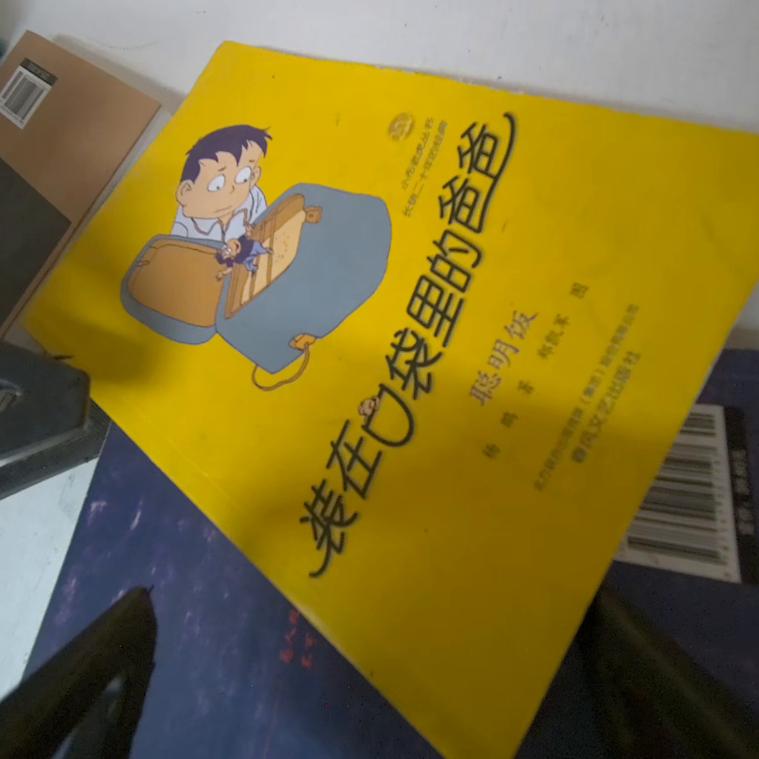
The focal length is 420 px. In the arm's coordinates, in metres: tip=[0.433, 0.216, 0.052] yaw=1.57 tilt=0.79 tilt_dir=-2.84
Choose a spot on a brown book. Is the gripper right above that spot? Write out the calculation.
Brown book: at (57, 112)
Where the gripper would land: (370, 607)
Gap right in the picture ≈ -0.174 m
Gap up in the picture ≈ 0.202 m
Picture right, in the arm's axes = (cos(yaw), sin(yaw)) = (cos(1.57), sin(1.57)) = (0.001, 1.000)
Picture up, in the arm's axes = (-sin(yaw), cos(yaw)) = (-1.000, 0.001)
Move = gap right × picture right + gap up × picture up = -0.174 × (0.001, 1.000) + 0.202 × (-1.000, 0.001) = (-0.202, -0.174) m
New position = tip + move = (0.433, 0.216) + (-0.202, -0.174) = (0.231, 0.042) m
Distance to move = √((-0.202)² + (-0.174)²) = 0.267 m
Lined up (within 0.02 m)? 0.267 ≥ 0.02, so no
